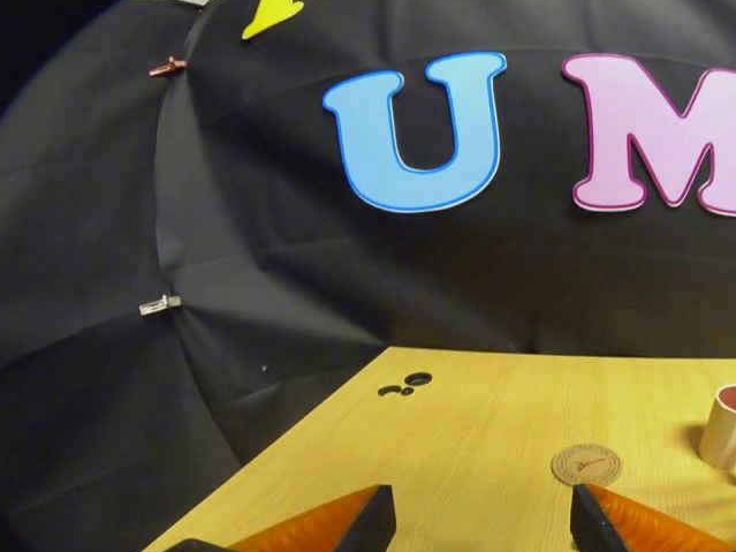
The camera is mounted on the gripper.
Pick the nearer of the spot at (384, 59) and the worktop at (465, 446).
The worktop at (465, 446)

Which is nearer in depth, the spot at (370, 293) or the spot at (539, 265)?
The spot at (539, 265)

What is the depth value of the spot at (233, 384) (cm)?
Approx. 76.7 cm

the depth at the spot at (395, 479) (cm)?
Approx. 38.4 cm

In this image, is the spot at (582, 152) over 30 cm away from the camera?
Yes

